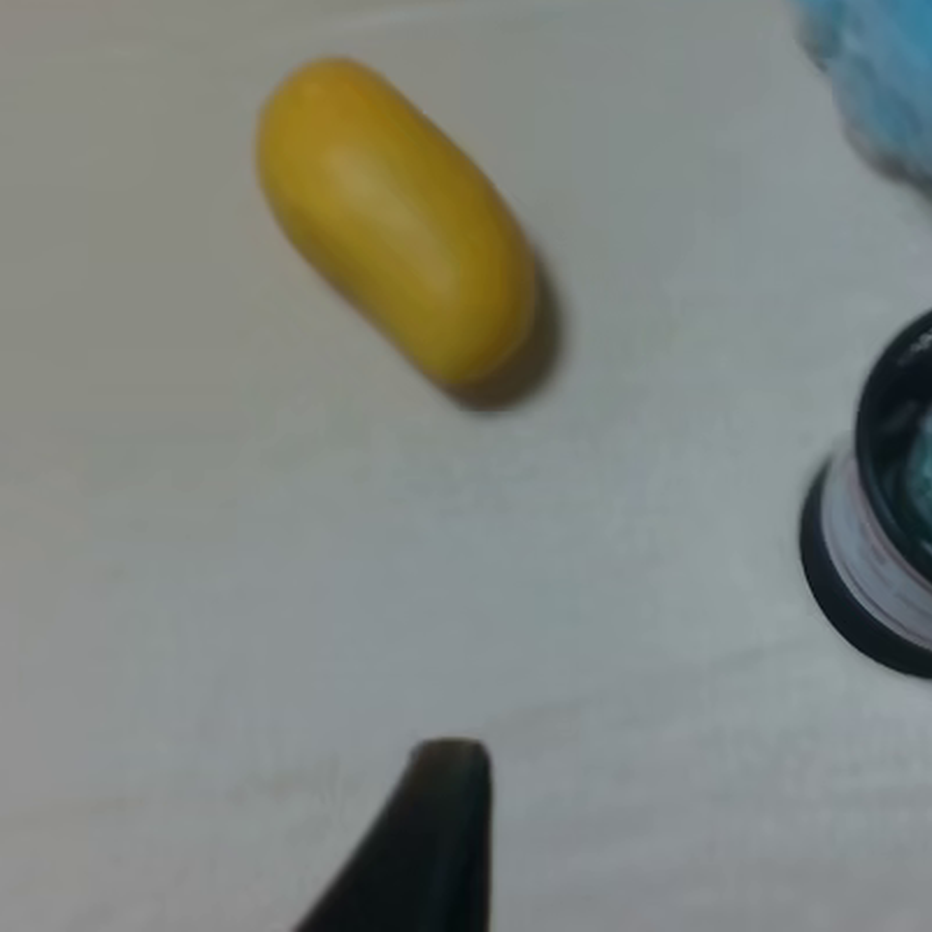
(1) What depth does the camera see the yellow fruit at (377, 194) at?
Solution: 0.422 m.
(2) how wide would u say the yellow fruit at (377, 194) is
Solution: Looks like 0.056 m.
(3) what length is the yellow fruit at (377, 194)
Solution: Looks like 0.110 m.
